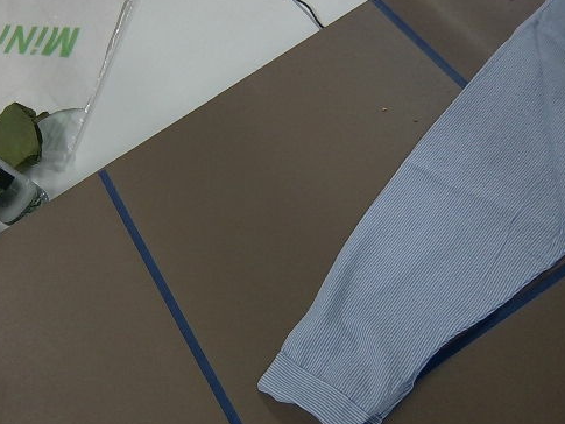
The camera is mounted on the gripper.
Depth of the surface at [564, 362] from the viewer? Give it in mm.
I'd say 469mm.
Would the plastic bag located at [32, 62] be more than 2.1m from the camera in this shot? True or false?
False.
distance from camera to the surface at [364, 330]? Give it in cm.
I'd estimate 51.1cm.
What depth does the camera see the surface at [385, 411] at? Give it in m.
0.480m from the camera.
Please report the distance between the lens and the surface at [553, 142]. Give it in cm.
I'd estimate 55.6cm.
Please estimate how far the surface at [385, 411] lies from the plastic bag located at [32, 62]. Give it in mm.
About 787mm, straight-line.
